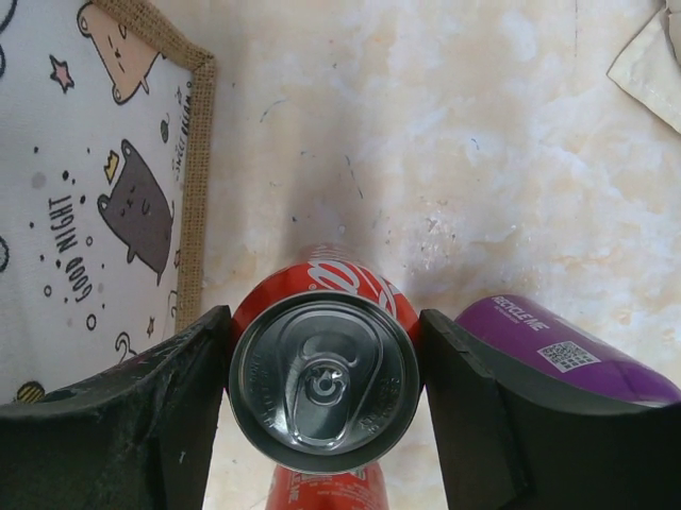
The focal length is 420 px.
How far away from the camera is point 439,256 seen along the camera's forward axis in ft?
0.75

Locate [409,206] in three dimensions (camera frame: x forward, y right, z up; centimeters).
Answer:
(22.4, 3.7, 2.8)

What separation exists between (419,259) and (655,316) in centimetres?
14.0

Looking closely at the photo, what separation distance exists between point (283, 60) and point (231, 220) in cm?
8.7

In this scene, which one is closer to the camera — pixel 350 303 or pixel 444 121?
pixel 350 303

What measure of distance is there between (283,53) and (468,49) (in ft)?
0.31

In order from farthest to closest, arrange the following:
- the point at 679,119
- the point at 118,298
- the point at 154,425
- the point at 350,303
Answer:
the point at 679,119 > the point at 118,298 > the point at 350,303 > the point at 154,425

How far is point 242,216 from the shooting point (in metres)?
0.23

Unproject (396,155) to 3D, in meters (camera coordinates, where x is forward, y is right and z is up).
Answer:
(0.220, 0.030, 0.054)

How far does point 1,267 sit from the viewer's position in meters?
0.09

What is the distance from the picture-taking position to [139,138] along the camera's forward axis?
155 millimetres

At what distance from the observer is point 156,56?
6.70 inches

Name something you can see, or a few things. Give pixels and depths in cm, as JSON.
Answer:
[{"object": "purple can", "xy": [564, 356], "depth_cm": 14.4}, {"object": "red aluminium soda can", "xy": [322, 385], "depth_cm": 11.7}]

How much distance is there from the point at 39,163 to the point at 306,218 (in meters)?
0.13

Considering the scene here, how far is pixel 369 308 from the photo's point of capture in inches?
4.70

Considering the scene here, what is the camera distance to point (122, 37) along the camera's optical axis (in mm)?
143

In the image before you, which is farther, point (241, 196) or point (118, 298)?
point (241, 196)

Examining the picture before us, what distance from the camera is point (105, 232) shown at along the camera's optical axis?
5.32 inches
